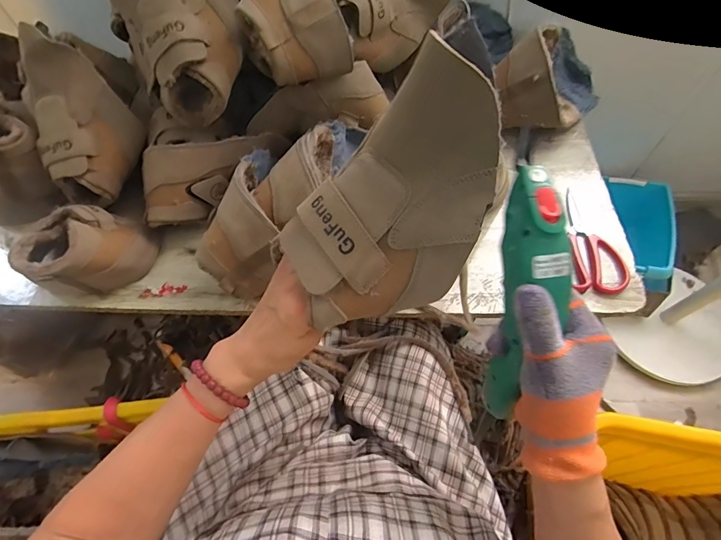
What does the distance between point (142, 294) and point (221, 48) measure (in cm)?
36.0

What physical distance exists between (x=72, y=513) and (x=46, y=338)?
0.889 metres

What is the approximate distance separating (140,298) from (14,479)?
41.9 centimetres

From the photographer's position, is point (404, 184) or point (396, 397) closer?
point (404, 184)

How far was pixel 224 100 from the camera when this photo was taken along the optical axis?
517 millimetres

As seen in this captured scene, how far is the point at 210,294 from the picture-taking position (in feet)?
1.848

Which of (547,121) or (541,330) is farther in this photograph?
(547,121)

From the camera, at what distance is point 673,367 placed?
3.291 ft

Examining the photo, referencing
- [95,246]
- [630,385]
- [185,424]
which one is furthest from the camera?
[630,385]

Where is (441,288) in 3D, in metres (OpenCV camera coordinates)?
(0.065, 0.015, 0.309)

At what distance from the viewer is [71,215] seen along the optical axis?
1.657 ft

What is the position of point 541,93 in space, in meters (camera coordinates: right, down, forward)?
(0.301, -0.293, 0.636)

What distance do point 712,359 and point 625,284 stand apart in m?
0.742

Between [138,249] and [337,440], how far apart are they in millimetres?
392

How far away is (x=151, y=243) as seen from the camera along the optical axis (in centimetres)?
58.2

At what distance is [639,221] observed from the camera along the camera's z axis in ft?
3.620

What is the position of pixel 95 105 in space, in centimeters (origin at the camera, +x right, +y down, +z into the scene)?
(-36.7, -22.8, 53.1)

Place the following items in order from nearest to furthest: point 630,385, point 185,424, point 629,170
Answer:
point 185,424 → point 630,385 → point 629,170

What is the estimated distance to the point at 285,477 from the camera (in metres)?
0.430

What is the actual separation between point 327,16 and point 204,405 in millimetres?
465

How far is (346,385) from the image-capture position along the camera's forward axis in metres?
0.547

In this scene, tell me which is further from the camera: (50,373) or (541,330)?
(50,373)

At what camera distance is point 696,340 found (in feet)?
3.313
